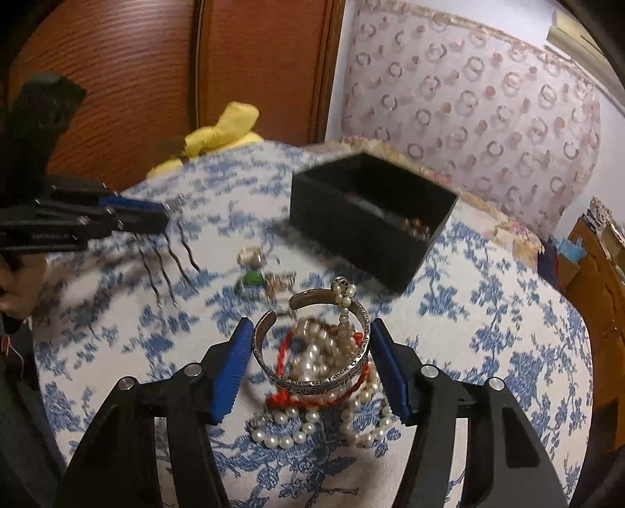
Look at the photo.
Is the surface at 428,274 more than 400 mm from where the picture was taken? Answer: no
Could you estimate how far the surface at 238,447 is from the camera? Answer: 99 mm
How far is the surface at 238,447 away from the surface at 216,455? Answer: 14 mm
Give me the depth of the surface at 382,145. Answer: 1271 mm
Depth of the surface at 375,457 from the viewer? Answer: 99 mm
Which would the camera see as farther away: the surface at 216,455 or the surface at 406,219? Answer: the surface at 406,219
